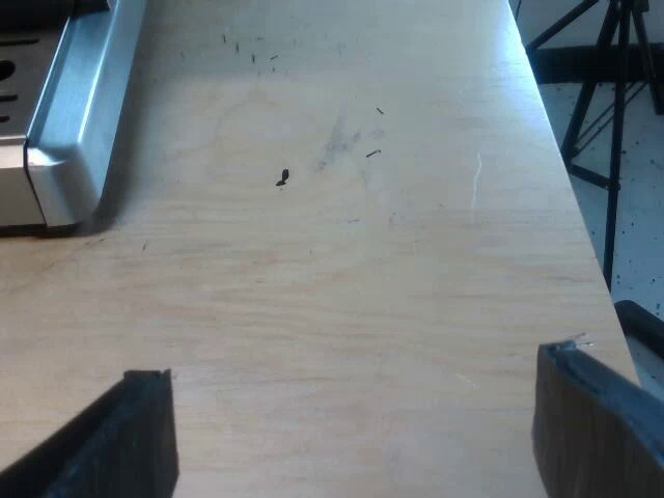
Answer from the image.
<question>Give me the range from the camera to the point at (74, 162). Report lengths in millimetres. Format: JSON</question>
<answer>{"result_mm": 327}</answer>
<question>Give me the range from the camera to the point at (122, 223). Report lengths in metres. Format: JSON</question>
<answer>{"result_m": 0.362}</answer>
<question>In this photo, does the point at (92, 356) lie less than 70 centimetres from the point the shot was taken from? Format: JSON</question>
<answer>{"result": true}</answer>
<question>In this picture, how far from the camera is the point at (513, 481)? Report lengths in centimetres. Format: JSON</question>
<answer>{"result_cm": 27.0}</answer>
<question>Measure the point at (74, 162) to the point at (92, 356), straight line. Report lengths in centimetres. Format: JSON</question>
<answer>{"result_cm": 9.9}</answer>
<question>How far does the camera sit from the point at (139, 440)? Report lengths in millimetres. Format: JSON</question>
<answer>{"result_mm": 96}</answer>
